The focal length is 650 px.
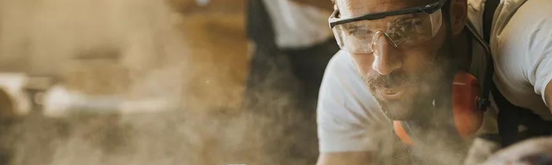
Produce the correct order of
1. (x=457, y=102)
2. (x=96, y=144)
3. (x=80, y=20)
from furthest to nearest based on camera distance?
(x=80, y=20)
(x=96, y=144)
(x=457, y=102)

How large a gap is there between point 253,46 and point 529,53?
0.90 meters

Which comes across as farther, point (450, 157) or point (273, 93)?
point (273, 93)

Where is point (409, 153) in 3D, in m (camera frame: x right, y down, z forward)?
(0.28, 0.15, 1.36)

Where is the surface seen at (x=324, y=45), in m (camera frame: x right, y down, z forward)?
(0.13, -0.10, 1.67)

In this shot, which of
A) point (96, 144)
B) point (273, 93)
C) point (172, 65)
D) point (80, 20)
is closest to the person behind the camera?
point (273, 93)

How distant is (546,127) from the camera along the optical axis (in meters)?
1.21

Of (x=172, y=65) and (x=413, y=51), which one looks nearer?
(x=413, y=51)

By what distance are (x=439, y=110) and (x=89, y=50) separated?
4200 millimetres

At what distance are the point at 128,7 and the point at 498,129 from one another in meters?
4.25

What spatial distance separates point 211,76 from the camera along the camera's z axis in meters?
2.56

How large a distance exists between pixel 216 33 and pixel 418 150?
125 cm

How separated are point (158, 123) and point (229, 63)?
39 centimetres

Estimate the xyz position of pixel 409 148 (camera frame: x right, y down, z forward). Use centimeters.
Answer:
(28, 14, 136)

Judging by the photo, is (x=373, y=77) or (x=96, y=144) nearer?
(x=373, y=77)

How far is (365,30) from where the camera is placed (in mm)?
1113

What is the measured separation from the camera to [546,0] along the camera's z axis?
1143 mm

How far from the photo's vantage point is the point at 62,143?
8.97 feet

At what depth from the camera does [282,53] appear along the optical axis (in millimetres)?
1795

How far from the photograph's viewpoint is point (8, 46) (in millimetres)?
4853

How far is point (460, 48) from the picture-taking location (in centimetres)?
122

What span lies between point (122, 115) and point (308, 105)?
1511mm

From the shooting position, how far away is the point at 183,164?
200 centimetres
